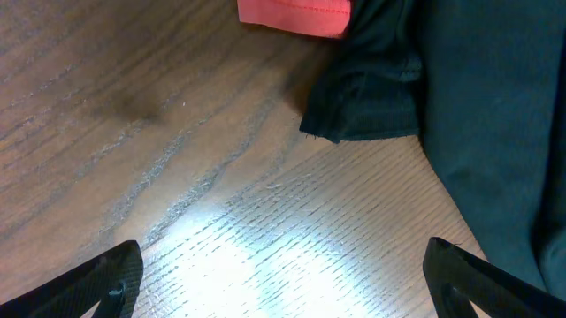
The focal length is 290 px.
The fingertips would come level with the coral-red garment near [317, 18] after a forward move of 8.5 cm.
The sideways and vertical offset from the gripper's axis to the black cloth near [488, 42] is 10.5 cm right and 6.4 cm up.
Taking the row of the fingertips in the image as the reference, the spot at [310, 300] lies below it.
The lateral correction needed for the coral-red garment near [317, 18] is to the right.
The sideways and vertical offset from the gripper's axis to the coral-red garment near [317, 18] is 1.8 cm right and 7.5 cm up.
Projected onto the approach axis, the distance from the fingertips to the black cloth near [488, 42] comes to 8.4 cm.
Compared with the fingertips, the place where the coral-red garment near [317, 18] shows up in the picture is higher.
